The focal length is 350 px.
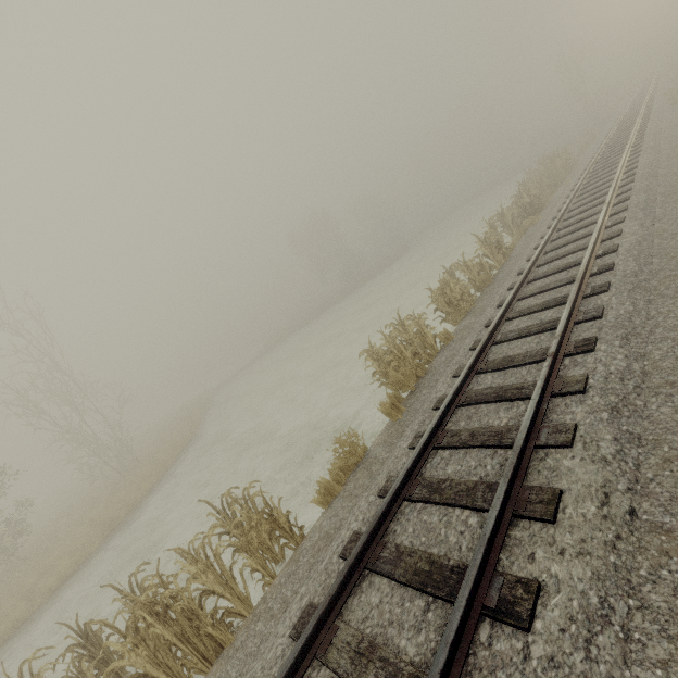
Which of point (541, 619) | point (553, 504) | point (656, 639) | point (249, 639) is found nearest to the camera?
point (656, 639)

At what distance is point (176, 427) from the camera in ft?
95.9

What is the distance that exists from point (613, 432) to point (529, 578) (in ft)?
6.30

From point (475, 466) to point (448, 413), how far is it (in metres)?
1.39

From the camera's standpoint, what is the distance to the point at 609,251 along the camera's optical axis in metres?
7.70

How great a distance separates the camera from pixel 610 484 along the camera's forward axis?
133 inches

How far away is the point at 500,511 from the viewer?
11.6 feet

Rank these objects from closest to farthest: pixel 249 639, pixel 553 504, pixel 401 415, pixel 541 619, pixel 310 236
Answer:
pixel 541 619
pixel 553 504
pixel 249 639
pixel 401 415
pixel 310 236

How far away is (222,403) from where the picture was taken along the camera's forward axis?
29.3 meters

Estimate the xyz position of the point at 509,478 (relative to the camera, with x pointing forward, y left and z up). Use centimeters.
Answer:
(379, -187, -154)

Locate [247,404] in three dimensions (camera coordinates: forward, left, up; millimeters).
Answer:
(22682, 5990, -4301)

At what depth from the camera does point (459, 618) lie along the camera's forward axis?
9.42ft

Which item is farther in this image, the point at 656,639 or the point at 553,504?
the point at 553,504

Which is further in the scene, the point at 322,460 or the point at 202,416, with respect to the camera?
the point at 202,416

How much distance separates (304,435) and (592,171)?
17.8m

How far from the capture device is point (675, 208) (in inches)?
319

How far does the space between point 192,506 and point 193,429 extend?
12.8 meters

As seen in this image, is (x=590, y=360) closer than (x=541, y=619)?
No

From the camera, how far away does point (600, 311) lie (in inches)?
231

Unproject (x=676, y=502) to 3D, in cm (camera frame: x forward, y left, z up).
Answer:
(300, -295, -143)

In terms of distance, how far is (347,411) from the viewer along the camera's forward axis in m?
11.6

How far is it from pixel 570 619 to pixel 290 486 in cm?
766
